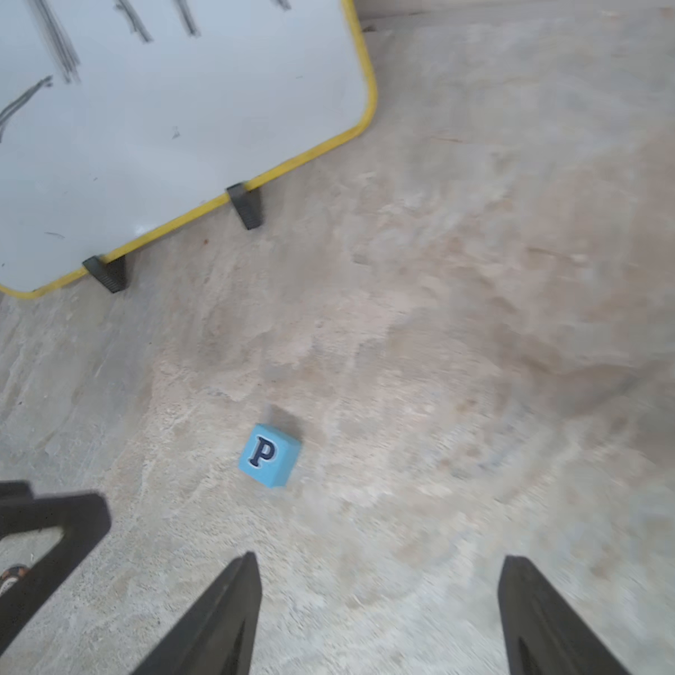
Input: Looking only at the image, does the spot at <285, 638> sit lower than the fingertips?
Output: yes
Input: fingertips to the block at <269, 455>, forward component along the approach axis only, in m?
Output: 0.128 meters
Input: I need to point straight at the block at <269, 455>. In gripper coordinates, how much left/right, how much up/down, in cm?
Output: left: 7.1 centimeters, down: 7.3 centimeters
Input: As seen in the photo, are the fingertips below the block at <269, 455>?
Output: yes
